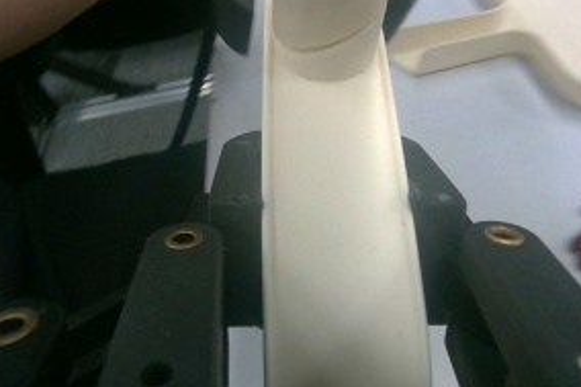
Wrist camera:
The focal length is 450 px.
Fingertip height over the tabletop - 4.4 inches
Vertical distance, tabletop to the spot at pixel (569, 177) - 0.0 inches
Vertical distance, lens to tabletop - 8.1 inches
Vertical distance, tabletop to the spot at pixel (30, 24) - 2.7 inches
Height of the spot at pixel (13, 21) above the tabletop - 3.0 inches
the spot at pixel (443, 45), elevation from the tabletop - 0.8 inches
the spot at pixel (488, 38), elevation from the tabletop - 0.7 inches
